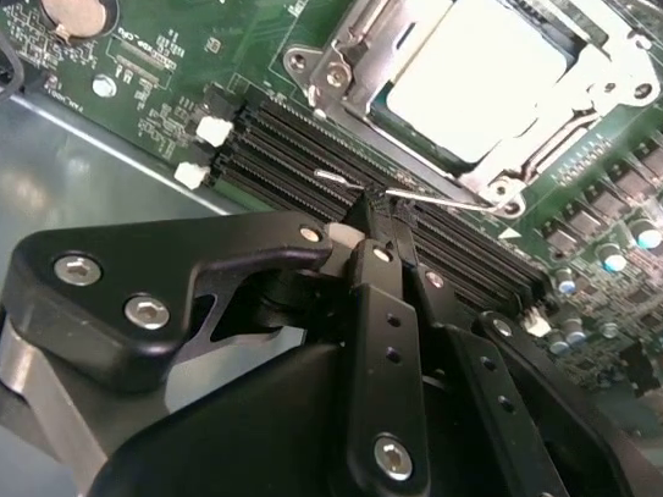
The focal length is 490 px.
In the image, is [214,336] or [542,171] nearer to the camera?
[214,336]

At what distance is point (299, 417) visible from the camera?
0.07m

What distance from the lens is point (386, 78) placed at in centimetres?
14.9

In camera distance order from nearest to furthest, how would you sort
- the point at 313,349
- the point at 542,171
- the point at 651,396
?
the point at 313,349
the point at 542,171
the point at 651,396

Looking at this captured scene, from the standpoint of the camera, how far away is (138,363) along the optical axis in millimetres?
66

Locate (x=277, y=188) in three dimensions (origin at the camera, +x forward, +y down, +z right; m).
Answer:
(0.186, -0.023, -0.020)

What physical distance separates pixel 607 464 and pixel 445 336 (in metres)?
0.04

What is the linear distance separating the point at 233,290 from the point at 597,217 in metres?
0.14

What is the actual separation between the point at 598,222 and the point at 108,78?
181mm

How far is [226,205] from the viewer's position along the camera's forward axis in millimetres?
191

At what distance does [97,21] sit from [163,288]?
11.6 cm

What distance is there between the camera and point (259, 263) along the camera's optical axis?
0.10 metres

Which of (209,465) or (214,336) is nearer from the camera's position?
(209,465)

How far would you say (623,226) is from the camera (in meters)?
0.18

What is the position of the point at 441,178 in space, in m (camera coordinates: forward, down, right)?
(0.175, -0.025, 0.040)

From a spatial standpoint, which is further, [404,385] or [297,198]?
[297,198]

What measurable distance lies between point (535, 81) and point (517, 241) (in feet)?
0.22

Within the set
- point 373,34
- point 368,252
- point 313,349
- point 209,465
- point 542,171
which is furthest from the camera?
point 542,171

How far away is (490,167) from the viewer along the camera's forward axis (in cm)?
16.4

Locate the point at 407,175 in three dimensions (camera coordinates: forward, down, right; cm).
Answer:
(17.7, -2.7, 2.8)

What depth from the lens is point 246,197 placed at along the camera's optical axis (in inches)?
7.55

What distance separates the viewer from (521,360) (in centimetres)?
10.6
